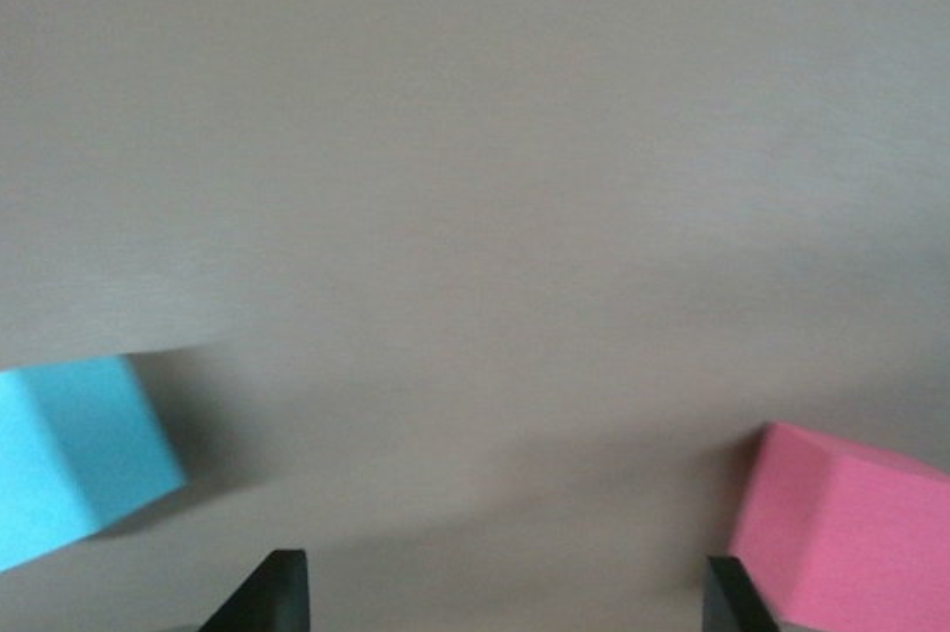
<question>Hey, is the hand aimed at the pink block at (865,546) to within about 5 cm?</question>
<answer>Nope</answer>
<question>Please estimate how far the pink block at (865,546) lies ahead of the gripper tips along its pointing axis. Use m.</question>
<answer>Approx. 0.059 m.</answer>
